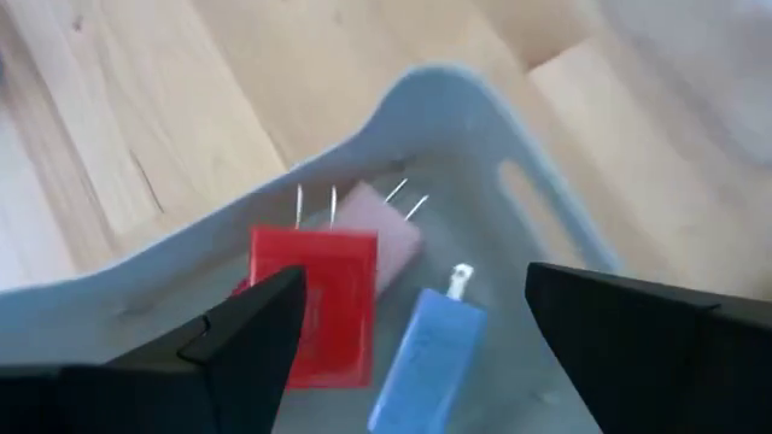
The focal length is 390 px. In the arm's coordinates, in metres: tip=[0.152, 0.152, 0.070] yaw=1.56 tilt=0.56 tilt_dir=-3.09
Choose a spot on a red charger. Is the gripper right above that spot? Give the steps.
Red charger: at (335, 254)
Going straight down, the gripper lands at: (413, 287)
Gap right in the picture ≈ -0.027 m
Gap up in the picture ≈ 0.010 m
Picture right, in the arm's axes = (cos(yaw), sin(yaw)) = (cos(1.56), sin(1.56)) = (0.011, 1.000)
Picture up, in the arm's axes = (-sin(yaw), cos(yaw)) = (-1.000, 0.011)
Move = gap right × picture right + gap up × picture up = -0.027 × (0.011, 1.000) + 0.010 × (-1.000, 0.011) = (-0.010, -0.027) m
Goal = tip + move = (0.152, 0.152) + (-0.010, -0.027) = (0.142, 0.125) m
Distance to move = √((-0.010)² + (-0.027)²) = 0.029 m
Lined up (within 0.02 m)? 0.029 ≥ 0.02, so no
